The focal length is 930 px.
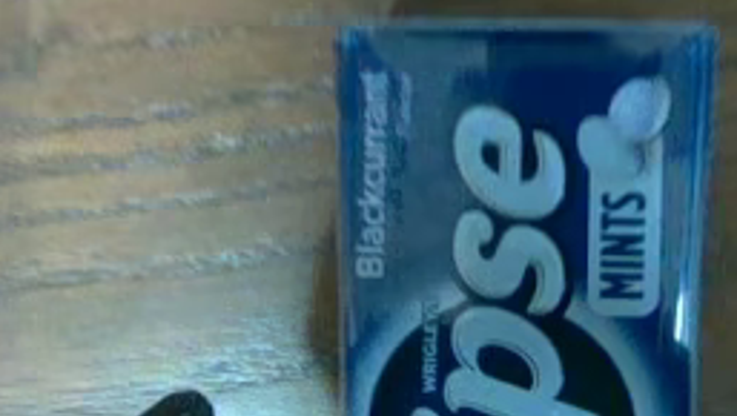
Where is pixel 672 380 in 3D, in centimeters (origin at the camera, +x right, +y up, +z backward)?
(2.9, -1.6, -8.8)

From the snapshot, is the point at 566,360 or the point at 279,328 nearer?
the point at 566,360

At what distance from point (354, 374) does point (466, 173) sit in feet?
0.077

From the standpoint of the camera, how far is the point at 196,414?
94 mm

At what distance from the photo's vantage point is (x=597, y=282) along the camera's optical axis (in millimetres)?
88

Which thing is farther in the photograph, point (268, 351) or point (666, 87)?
point (268, 351)

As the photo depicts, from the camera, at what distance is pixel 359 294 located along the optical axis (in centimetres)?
9.5

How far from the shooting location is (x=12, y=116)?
0.127m

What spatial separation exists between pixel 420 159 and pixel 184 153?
0.139 feet

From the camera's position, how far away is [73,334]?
0.128 m

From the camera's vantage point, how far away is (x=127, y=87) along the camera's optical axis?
12.3cm

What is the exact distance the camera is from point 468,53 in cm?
8.8

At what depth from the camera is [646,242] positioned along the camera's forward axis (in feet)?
0.284

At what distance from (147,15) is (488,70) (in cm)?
5.3

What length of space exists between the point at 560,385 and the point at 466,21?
4.7cm

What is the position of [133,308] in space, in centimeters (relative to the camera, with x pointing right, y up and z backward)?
(-3.0, -1.3, -12.6)

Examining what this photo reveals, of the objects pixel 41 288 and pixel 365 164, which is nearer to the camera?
pixel 365 164

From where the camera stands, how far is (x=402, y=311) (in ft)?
0.305

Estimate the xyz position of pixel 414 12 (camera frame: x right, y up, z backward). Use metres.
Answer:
(0.006, 0.024, -0.114)

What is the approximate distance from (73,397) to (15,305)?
14mm

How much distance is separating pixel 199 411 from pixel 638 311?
0.043 metres
